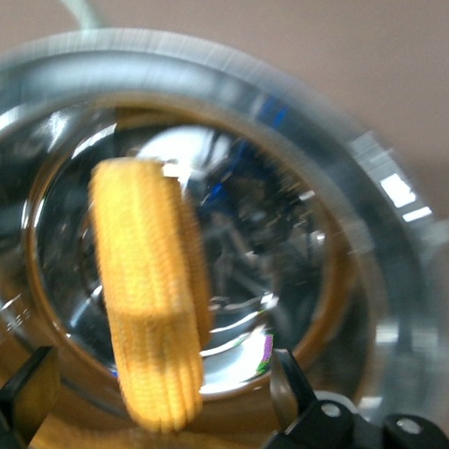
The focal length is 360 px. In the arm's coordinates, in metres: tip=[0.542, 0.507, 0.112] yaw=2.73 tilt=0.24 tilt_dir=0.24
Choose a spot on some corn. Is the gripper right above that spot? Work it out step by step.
Corn: pixel (147, 298)
Spot straight below the gripper: (170, 352)
Error right in the image ≈ -0.010 m
Error up in the image ≈ 0.026 m
Image right, in the arm's axes = (cos(yaw), sin(yaw)) = (cos(2.73), sin(2.73)) = (-0.916, 0.400)
Image up, in the arm's axes = (-sin(yaw), cos(yaw)) = (-0.400, -0.916)
Move = error right × image right + error up × image up = -0.010 × (-0.916, 0.400) + 0.026 × (-0.400, -0.916) = (-0.001, -0.028) m
Goal = tip + move = (0.542, 0.507) + (-0.001, -0.028) = (0.541, 0.479) m
Length of the move = √((-0.001)² + (-0.028)²) = 0.028 m
Lined up (within 0.02 m)? 0.028 ≥ 0.02, so no
